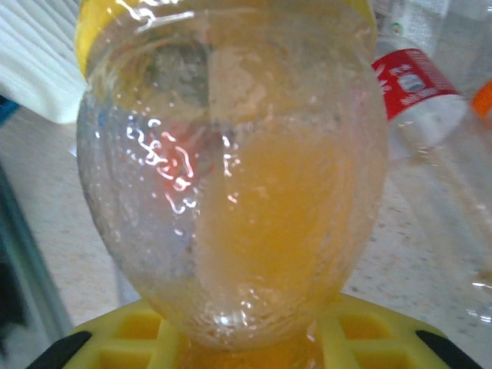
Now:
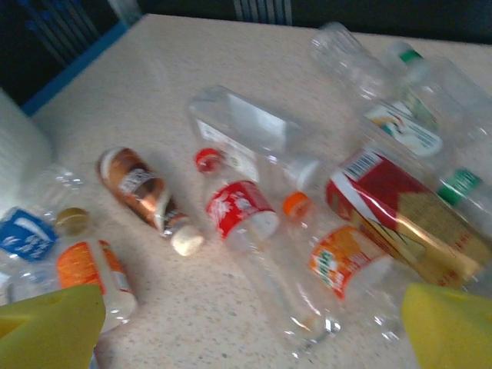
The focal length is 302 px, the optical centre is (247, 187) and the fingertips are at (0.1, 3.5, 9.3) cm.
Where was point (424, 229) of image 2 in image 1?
out of view
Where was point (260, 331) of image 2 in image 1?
[413, 268]
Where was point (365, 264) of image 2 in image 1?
out of view
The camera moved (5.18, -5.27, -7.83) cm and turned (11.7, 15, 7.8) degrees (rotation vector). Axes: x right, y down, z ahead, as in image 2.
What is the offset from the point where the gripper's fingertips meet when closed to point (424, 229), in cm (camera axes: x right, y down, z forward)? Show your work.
Same point in image 1: out of view, so can't triangulate
Estimated depth ≈ 23.7 cm
Right of the camera ≈ 14.1 cm
Down from the camera ≈ 3.3 cm
Offset = (right, down, depth) - fingertips = (14.1, 3.3, 23.7) - (0.1, 3.5, 9.3) = (14.0, -0.2, 14.4) cm
Between the fingers? no
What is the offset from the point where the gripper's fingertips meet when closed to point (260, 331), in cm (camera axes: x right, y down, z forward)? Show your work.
Same point in image 1: (413, 268)
Lens distortion: small
Without the rotation = (413, 268) rotated by (-11.7, -15, -7.8) degrees = (341, 308)
Disparity in x = 341 - 260 = 81 px
Pixels from centre = 341 - 247 = 94 px
Depth = (focal length * move right - pixels from centre * move ahead) / disparity = (302 * 5.18 - 94 * (-7.83)) / 81 = (1564.36 - (-736.02)) / 81 = 2300.38 / 81 = 28.4 cm
Right of the camera = (x - centre x) * depth / focal length = (260 - 247) * 28.4 / 302 = 1.2 cm
Down from the camera = (y - centre y) * depth / focal length = (331 - 187) * 28.4 / 302 = 13.5 cm
Offset = (right, down, depth) - fingertips = (1.2, 13.5, 28.4) - (0.1, 3.5, 9.3) = (1.1, 10.0, 19.1) cm
Between the fingers? no
